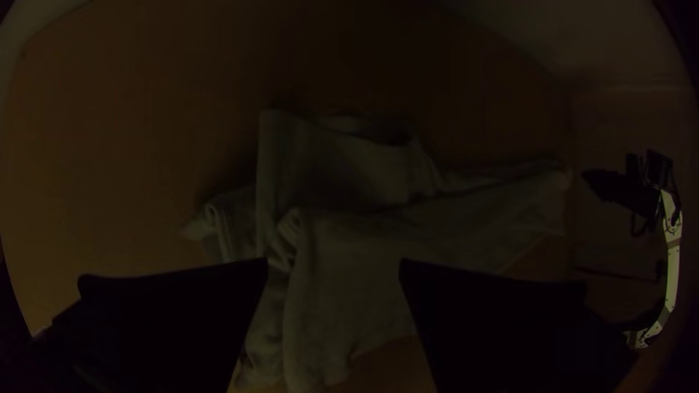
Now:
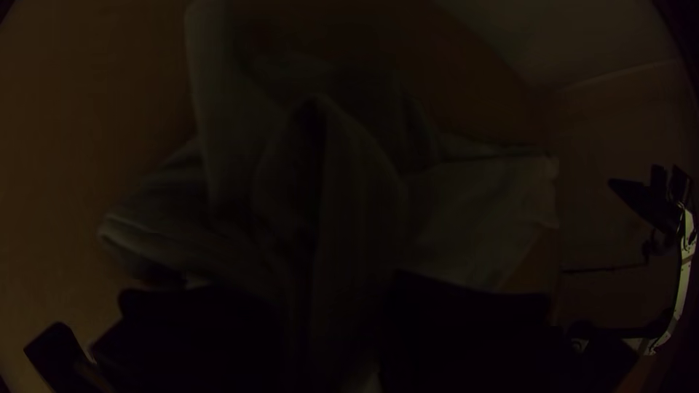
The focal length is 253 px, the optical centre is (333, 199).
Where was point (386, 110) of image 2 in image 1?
[407, 168]
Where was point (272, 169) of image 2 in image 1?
[336, 221]
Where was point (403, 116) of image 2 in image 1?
[419, 172]
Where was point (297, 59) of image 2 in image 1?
[350, 135]
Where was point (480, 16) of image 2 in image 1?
[515, 35]
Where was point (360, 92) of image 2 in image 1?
[391, 157]
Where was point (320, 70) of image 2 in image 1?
[365, 142]
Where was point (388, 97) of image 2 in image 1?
[410, 158]
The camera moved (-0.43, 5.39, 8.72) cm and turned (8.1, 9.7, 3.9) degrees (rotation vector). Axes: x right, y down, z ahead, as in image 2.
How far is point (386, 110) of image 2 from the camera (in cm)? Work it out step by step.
In image 1: (407, 168)
Lens distortion: small
With the camera's turn undone = (407, 168) rotated by (-8.1, -9.7, -3.9) degrees = (361, 201)
Parallax in y = 201 - 110 = 91 px
Pixels from centre = 201 - 199 = 2 px
Depth = (focal length * move down - pixels from centre * move ahead) / parallax = (253 * 5.39 - 2 * 8.72) / 91 = (1363.67 - 17.44) / 91 = 1346.23 / 91 = 14.8 cm
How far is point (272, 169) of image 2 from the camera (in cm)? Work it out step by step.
In image 1: (336, 221)
Lens distortion: small
With the camera's turn undone = (336, 221) rotated by (-8.1, -9.7, -3.9) degrees = (295, 260)
Parallax in y = 260 - 169 = 91 px
Pixels from centre = 260 - 199 = 61 px
Depth = (focal length * move down - pixels from centre * move ahead) / parallax = (253 * 5.39 - 61 * 8.72) / 91 = (1363.67 - 531.92) / 91 = 831.75 / 91 = 9.1 cm
